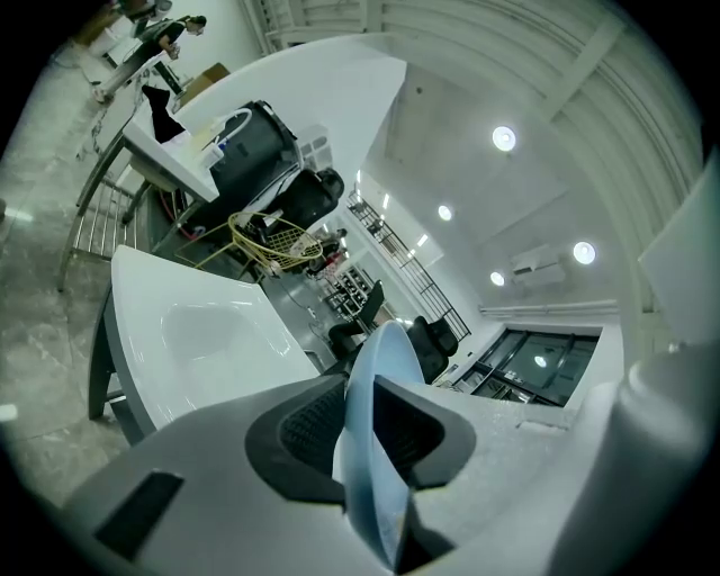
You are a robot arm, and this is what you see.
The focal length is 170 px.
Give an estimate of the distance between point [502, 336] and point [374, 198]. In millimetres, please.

approx 6862 millimetres

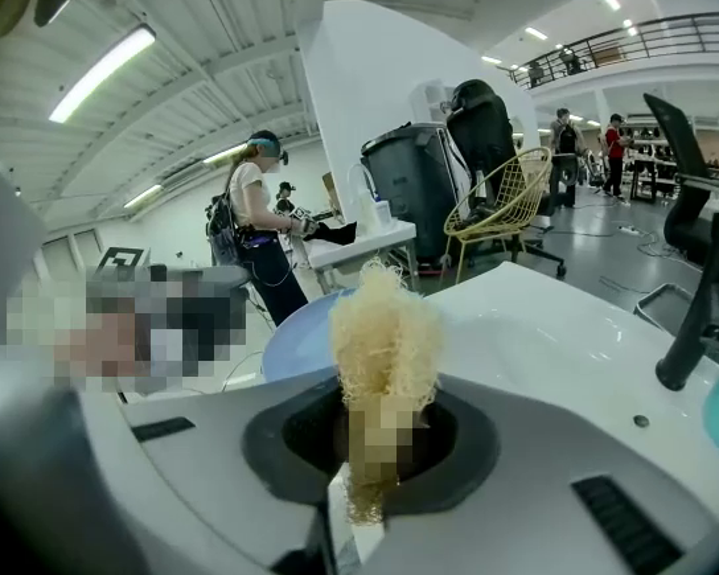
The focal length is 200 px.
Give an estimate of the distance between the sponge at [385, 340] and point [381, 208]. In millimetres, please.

approx 925 millimetres

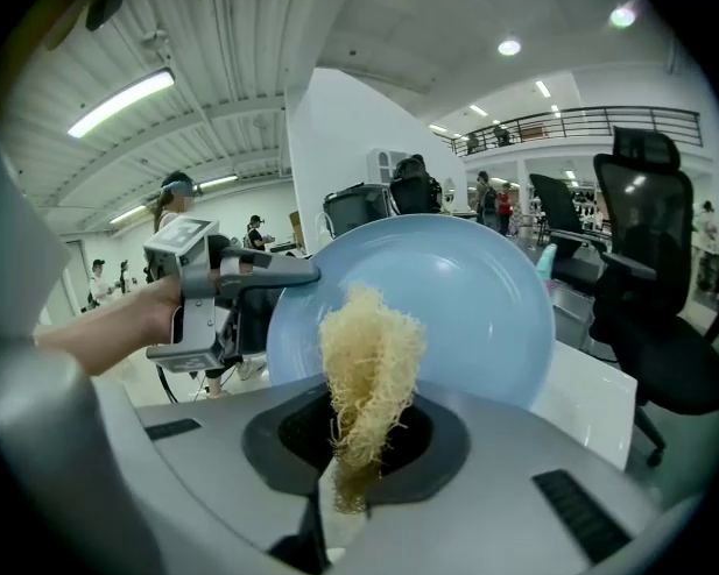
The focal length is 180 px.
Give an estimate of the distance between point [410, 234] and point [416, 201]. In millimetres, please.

approx 1222 millimetres

